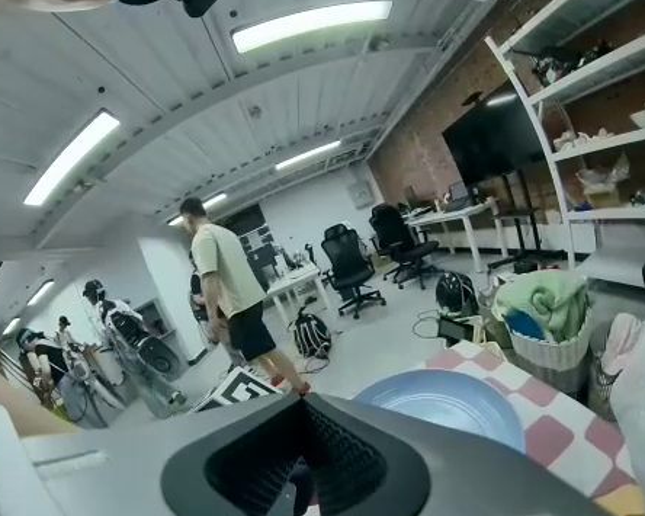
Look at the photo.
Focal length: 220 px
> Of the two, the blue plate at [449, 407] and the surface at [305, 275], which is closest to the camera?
blue plate at [449, 407]
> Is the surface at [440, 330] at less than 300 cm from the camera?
yes
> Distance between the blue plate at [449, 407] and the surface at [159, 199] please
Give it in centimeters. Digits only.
431
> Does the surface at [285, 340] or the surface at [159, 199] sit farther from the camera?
surface at [159, 199]
